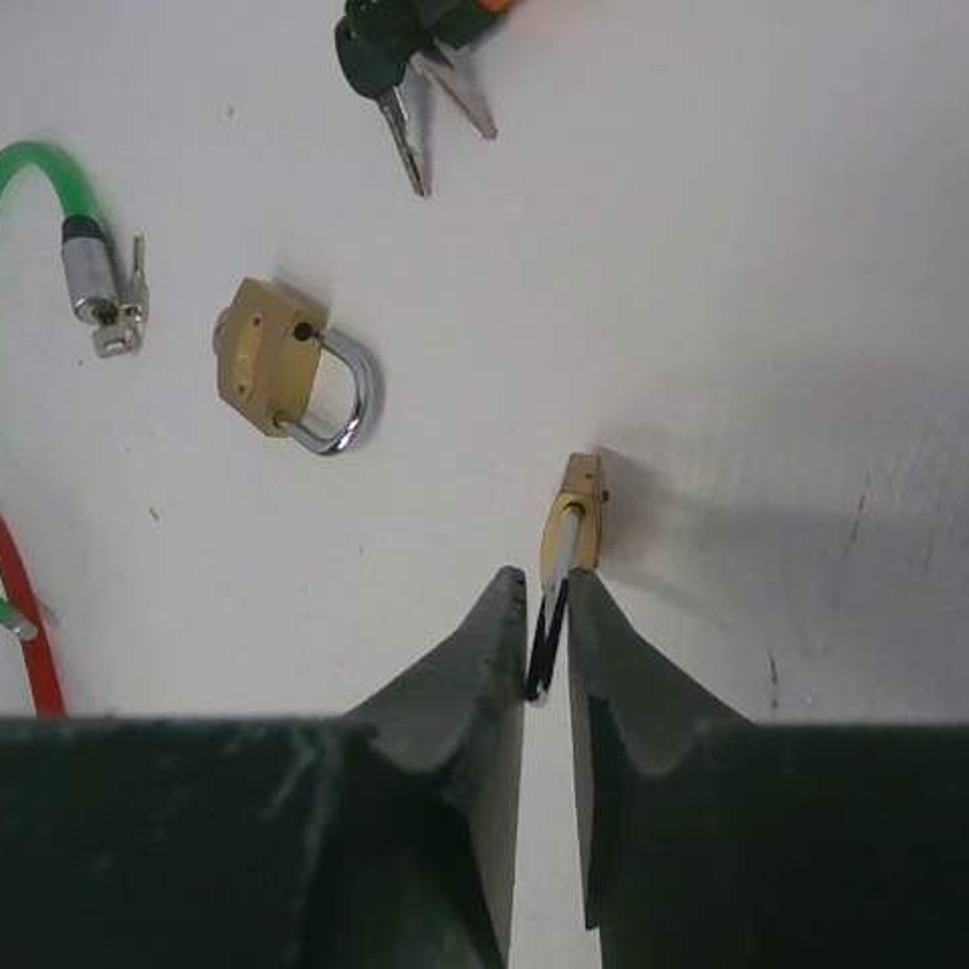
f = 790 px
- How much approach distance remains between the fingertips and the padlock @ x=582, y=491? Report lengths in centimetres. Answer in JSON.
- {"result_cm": 3.3}
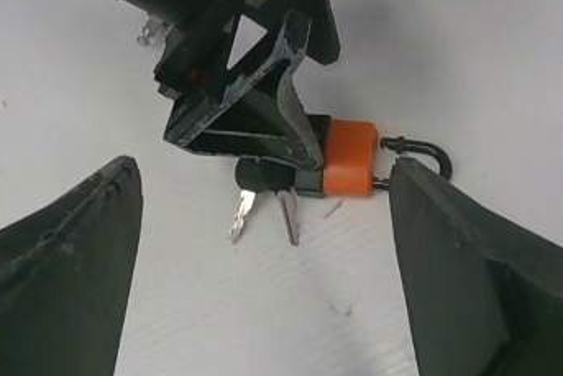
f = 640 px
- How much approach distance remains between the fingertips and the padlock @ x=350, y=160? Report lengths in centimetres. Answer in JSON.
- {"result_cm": 11.2}
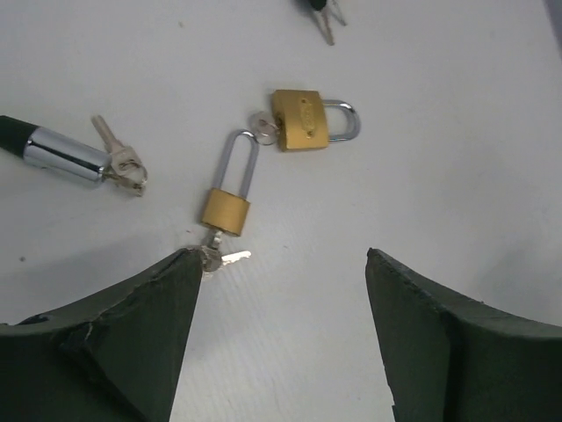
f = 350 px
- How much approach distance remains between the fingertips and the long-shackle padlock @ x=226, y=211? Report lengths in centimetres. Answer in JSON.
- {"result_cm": 7.0}
